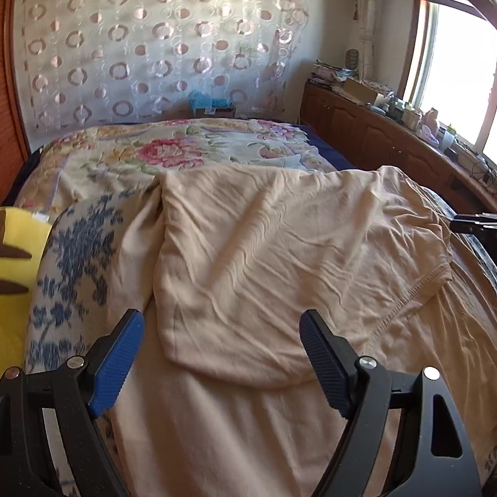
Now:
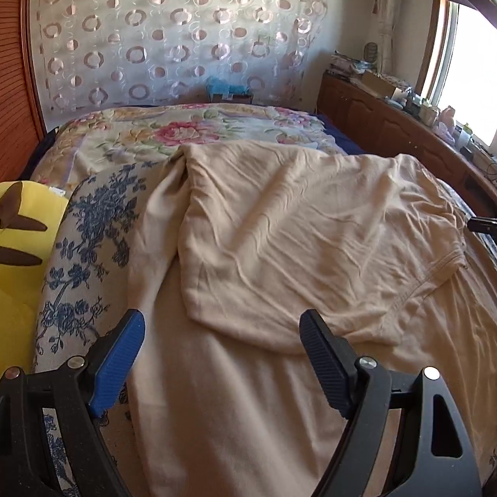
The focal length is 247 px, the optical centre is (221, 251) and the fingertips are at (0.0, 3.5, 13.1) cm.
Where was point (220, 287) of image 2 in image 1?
[196, 326]
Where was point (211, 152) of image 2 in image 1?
[187, 181]
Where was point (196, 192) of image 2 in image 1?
[170, 227]
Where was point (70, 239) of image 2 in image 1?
[50, 277]
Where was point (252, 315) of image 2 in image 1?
[229, 353]
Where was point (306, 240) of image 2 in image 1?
[284, 270]
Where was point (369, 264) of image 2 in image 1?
[350, 289]
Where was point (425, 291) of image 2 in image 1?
[410, 310]
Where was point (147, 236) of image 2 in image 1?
[123, 276]
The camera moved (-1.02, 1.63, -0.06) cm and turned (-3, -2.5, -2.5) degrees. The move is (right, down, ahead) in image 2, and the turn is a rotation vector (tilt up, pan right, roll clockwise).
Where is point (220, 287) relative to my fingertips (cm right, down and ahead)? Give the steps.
Same point in image 1: (196, 326)
Lens distortion: too large to triangulate
Depth by eye ≈ 15.3 cm
Right of the camera = (x - centre x) · depth / focal length = (220 - 221) · 15.3 / 247 = -0.1 cm
Down from the camera = (y - centre y) · depth / focal length = (287 - 251) · 15.3 / 247 = 2.2 cm
From the fingertips = (right, down, depth) - fingertips = (-0.1, 2.2, 15.3) - (0.0, 3.5, 13.1) = (-0.1, -1.3, 2.2) cm
Between the fingers? no
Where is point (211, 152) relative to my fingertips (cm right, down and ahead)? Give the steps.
Same point in image 1: (187, 181)
Lens distortion: too large to triangulate
Depth by eye ≈ 23.2 cm
Right of the camera ≈ -0.9 cm
Down from the camera ≈ -9.8 cm
From the fingertips = (right, down, depth) - fingertips = (-0.9, -9.8, 23.2) - (0.0, 3.5, 13.1) = (-0.9, -13.3, 10.1) cm
Between the fingers? no
